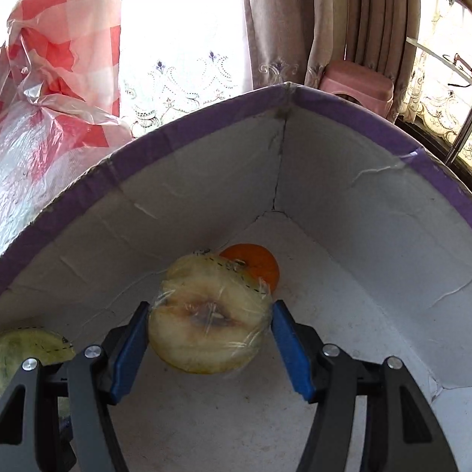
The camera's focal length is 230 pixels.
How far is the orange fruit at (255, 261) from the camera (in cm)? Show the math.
Real size ~ 3.6 cm
Edges: (233, 245), (279, 278)
Size in pixels = sqrt((279 - 233)**2 + (278 - 245)**2) = 57 px
Depth = focal length * real size / size in pixels = 230 * 3.6 / 57 = 14.5 cm
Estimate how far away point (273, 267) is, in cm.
14.2
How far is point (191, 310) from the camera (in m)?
0.108
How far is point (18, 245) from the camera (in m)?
0.077
